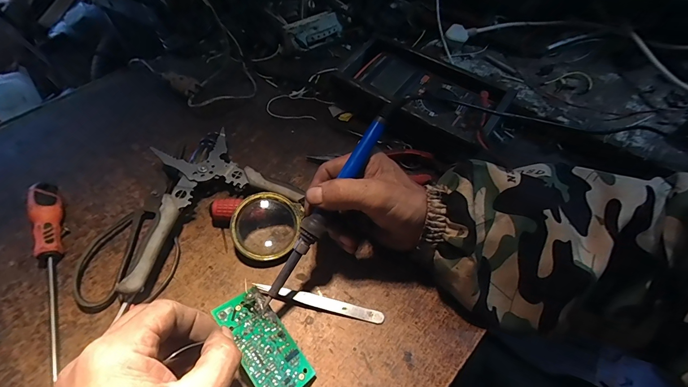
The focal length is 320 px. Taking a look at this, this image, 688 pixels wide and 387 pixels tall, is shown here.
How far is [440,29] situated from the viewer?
508 mm

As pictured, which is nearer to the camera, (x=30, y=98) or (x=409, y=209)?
(x=409, y=209)

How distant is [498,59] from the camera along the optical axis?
1.578 ft

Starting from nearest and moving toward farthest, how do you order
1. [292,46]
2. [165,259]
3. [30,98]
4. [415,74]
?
[165,259], [415,74], [292,46], [30,98]

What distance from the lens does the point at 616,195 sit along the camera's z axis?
272 mm

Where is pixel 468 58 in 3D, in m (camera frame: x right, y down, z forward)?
(0.194, -0.211, 0.499)

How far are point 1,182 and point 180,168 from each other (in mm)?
222

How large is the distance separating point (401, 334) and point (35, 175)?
17.96 inches

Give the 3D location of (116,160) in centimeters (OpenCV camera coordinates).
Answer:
(-28.7, -4.2, 40.5)

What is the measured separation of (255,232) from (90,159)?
0.25 metres

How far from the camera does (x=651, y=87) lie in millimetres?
421

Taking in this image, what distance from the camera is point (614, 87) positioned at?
428 mm

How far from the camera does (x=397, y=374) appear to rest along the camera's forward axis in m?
0.26

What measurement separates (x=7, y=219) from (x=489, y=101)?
562mm

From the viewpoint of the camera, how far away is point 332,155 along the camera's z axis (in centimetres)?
39.4

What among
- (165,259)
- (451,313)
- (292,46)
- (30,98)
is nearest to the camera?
(451,313)

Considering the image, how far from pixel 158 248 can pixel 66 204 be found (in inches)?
6.14

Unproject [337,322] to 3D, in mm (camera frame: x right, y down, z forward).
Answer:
(-6, 115, 286)

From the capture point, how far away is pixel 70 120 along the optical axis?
0.45 meters

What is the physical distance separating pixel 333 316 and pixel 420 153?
213 millimetres

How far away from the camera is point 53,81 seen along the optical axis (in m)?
1.76

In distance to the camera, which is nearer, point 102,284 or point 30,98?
point 102,284
